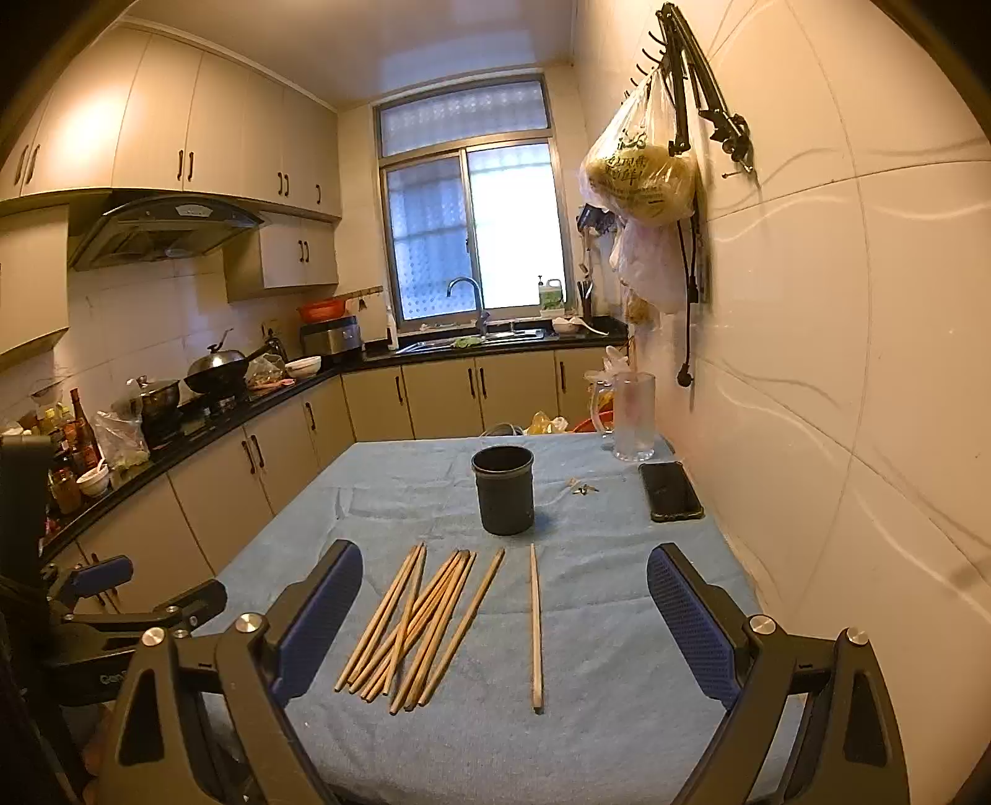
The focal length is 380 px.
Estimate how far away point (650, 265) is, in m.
0.790
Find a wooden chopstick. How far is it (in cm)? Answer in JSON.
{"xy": [497, 560], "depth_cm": 45.2}
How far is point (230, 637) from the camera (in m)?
0.063
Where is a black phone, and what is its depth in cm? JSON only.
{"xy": [672, 498], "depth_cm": 52.3}
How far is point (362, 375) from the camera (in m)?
1.823
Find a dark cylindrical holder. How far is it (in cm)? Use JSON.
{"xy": [500, 476], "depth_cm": 46.9}
